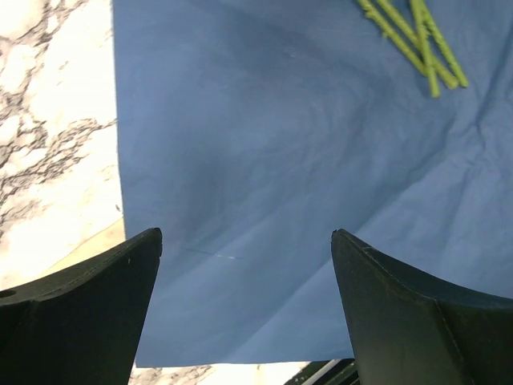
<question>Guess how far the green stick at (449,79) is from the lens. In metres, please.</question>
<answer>0.225</answer>
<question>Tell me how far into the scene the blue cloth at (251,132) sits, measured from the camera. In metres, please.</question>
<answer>0.232</answer>
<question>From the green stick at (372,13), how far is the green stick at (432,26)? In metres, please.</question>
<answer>0.044</answer>
